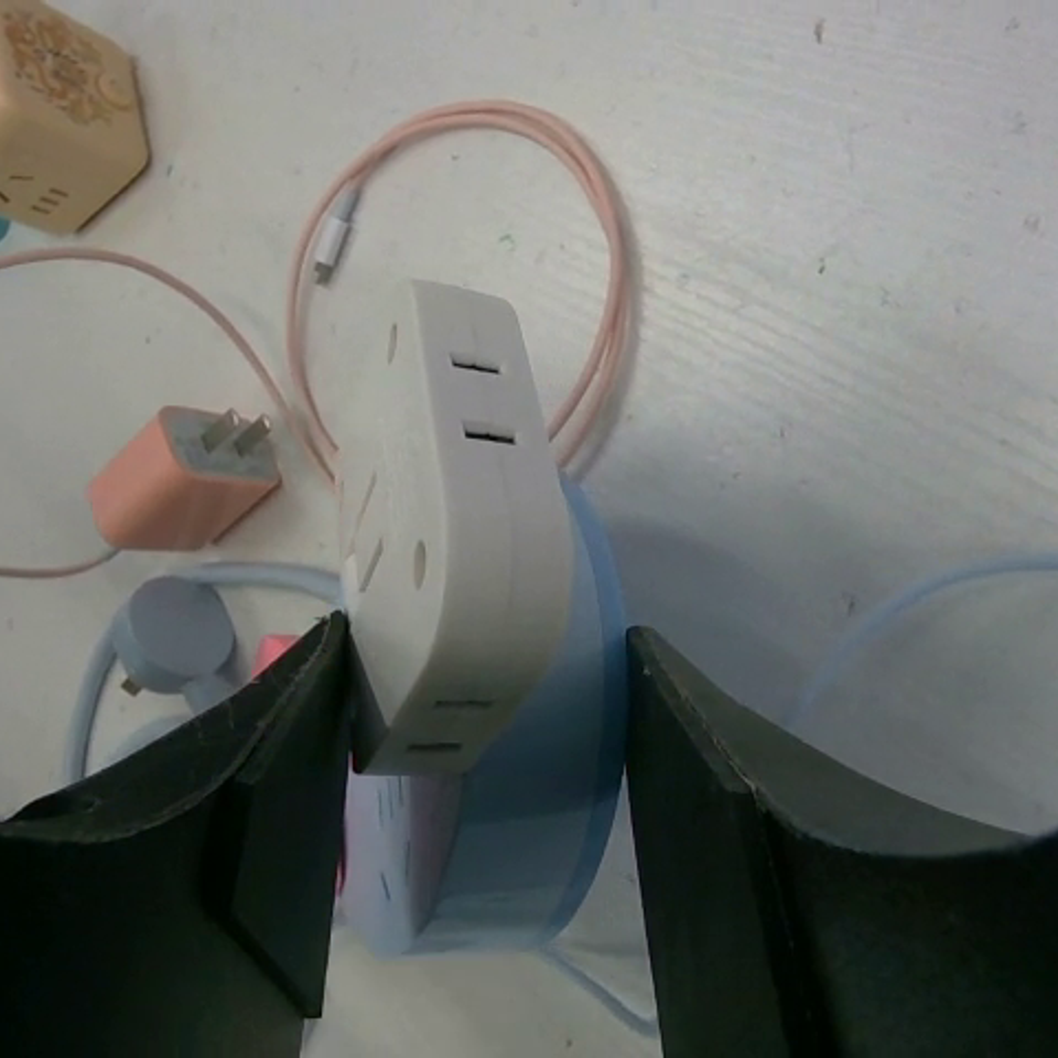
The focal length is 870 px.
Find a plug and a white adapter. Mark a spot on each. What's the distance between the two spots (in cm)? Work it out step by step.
Plug: pixel (195, 472), depth ≈ 25.3 cm
White adapter: pixel (452, 512), depth ≈ 9.9 cm
Offset in the image plane ≈ 8.5 cm
Depth offset = 25.3 − 9.9 = 15.4 cm
Straight-line distance = √(offset in the image plane² + depth offset²) = √(8.5² + 15.4²) = 17.6 cm
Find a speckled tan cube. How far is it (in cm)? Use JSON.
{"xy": [31, 137], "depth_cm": 29.3}
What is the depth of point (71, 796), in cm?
7.7
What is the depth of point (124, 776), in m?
0.082
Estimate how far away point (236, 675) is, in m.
0.295
